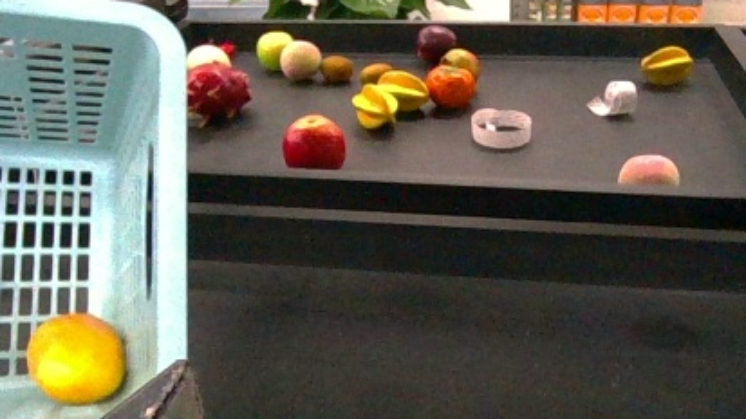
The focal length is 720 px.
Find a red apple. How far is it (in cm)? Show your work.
Location: (313, 139)
Opposite edges: (282, 141), (344, 141)
Size in pixels = 344 - 282 = 62 px
Actual size ~ 9.0 cm
Depth = focal length * actual size / size in pixels = 720 * 9.0 / 62 = 104.5 cm
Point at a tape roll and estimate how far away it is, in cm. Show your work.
Location: (501, 130)
Opposite edges: (472, 129), (530, 129)
Size in pixels = 530 - 472 = 58 px
Actual size ~ 9.3 cm
Depth = focal length * actual size / size in pixels = 720 * 9.3 / 58 = 115.4 cm
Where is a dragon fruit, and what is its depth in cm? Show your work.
Location: (215, 89)
Opposite edges: (219, 64), (219, 116)
Size in pixels = 116 - 64 = 52 px
Actual size ~ 9.1 cm
Depth = focal length * actual size / size in pixels = 720 * 9.1 / 52 = 126.0 cm
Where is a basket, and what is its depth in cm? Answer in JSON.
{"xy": [15, 118], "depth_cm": 53.2}
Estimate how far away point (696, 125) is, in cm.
118.6
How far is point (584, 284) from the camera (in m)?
0.825
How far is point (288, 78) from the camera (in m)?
1.416
